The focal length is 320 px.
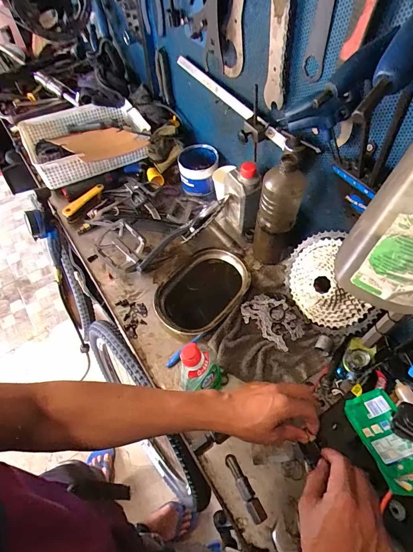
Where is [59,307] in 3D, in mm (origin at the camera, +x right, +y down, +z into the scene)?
(-761, 164, 1654)

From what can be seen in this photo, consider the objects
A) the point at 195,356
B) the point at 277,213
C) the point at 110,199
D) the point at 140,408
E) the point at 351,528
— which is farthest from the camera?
the point at 110,199

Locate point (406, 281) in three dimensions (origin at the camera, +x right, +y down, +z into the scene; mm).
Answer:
(111, 3, 178)

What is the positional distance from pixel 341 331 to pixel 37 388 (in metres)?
0.502

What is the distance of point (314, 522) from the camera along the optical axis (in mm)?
350

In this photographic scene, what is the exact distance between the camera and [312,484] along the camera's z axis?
39.2 cm

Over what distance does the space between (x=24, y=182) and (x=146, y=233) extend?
738 mm

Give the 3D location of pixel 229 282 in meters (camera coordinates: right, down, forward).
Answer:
(0.062, 0.018, 0.875)

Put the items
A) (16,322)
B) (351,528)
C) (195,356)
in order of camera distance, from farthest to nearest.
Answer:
1. (16,322)
2. (195,356)
3. (351,528)

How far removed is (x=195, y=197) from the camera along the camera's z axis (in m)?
0.846

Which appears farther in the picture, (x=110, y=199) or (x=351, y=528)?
(x=110, y=199)

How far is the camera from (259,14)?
0.545 m

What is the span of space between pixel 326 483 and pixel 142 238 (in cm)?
54.8

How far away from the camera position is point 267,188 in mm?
572

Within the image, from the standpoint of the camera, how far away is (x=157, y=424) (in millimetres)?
410

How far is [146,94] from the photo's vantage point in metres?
0.942

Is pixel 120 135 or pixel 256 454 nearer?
pixel 256 454

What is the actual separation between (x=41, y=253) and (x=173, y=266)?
4.769 ft

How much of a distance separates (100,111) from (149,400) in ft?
3.032

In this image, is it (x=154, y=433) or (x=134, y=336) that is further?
(x=134, y=336)

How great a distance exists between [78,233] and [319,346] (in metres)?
0.627

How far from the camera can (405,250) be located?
166 millimetres

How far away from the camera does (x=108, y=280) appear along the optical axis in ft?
2.366
